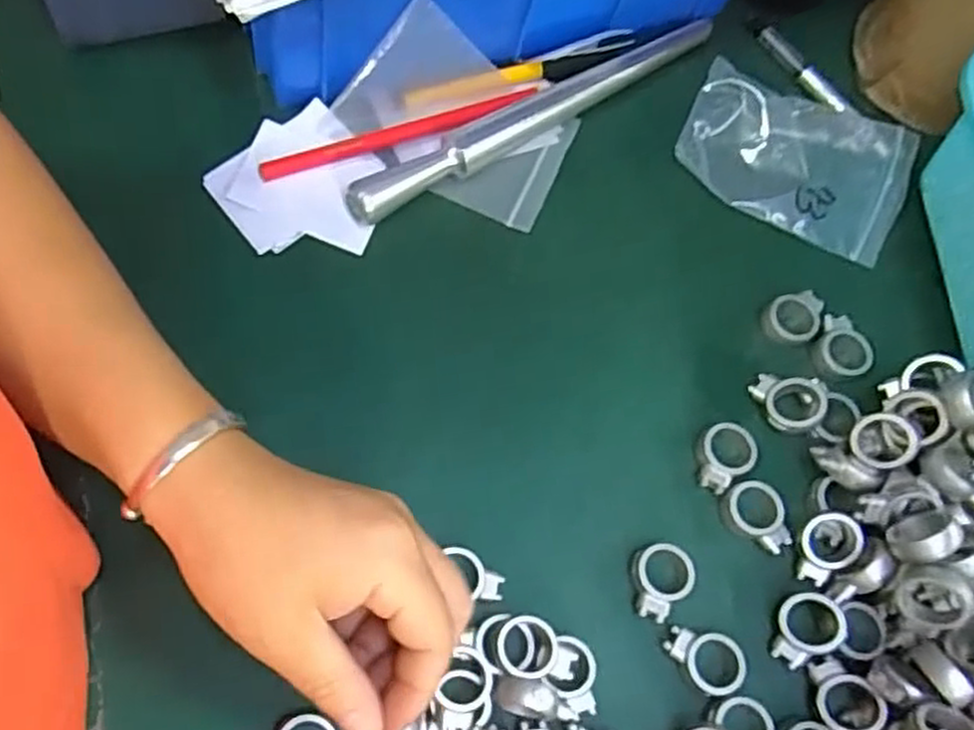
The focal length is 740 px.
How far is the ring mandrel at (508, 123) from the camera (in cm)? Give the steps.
Edges: (349, 211), (710, 36)
Real size ≈ 21.3 cm
Apparent size = √((710 - 349)² + (211 - 36)²) = 401 px
Distance = focal length × real size / apparent size = 740 × 21.3 / 401 = 39.3 cm
